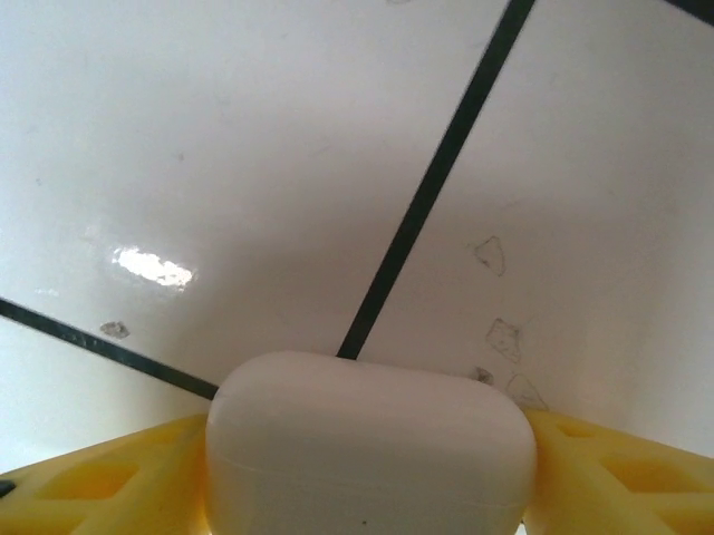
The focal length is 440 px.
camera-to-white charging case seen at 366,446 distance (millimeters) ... 71
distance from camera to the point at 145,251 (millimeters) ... 83
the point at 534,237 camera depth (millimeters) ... 80
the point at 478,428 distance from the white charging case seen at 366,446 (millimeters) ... 19
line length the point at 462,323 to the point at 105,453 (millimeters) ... 66
